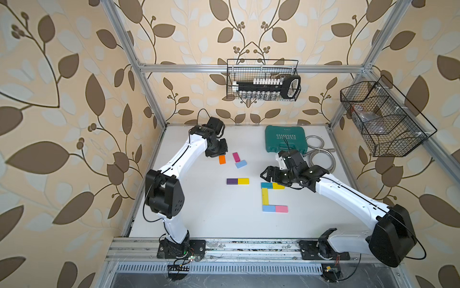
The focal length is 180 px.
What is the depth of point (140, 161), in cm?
100.0
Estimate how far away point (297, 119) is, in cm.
122.5
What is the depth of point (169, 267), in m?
0.73
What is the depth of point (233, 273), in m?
0.70
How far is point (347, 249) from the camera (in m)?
0.57
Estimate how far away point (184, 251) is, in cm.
66.6
